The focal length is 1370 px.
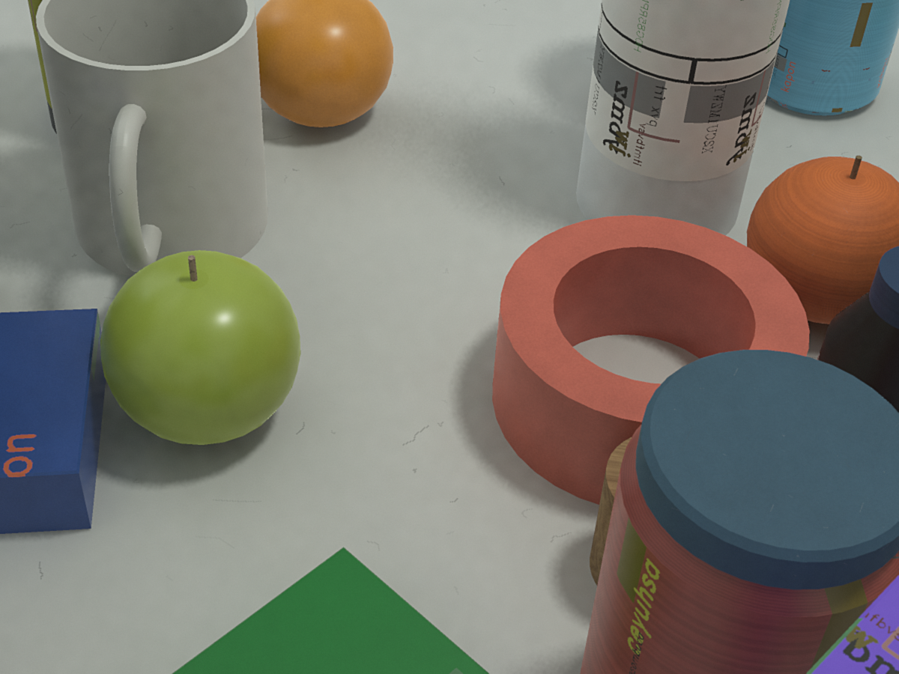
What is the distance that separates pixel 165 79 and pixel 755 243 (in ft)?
0.807

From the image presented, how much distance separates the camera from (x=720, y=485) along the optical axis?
1.118 feet

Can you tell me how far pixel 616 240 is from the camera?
21.42 inches

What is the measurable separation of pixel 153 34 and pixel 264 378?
0.635 feet

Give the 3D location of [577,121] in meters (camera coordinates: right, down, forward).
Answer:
(0.064, -0.108, 0.686)

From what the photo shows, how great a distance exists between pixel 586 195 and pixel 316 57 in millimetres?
139

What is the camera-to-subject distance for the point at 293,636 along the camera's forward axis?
42.8 centimetres

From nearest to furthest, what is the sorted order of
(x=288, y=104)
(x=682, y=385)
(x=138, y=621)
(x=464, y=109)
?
1. (x=682, y=385)
2. (x=138, y=621)
3. (x=288, y=104)
4. (x=464, y=109)

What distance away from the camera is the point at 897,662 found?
9.13 inches

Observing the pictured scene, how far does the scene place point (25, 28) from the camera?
72.7cm

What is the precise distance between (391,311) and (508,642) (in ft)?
0.554

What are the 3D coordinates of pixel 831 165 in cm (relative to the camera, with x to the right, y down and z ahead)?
(15.6, -7.0, 55.9)

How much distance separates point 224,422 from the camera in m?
0.489

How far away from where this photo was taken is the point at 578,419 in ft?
1.587

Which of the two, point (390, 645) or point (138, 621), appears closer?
point (390, 645)

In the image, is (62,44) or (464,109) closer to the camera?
(62,44)

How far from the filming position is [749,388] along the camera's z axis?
36.6cm

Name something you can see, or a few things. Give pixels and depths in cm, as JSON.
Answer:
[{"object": "jar", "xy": [748, 520], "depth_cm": 33.3}]
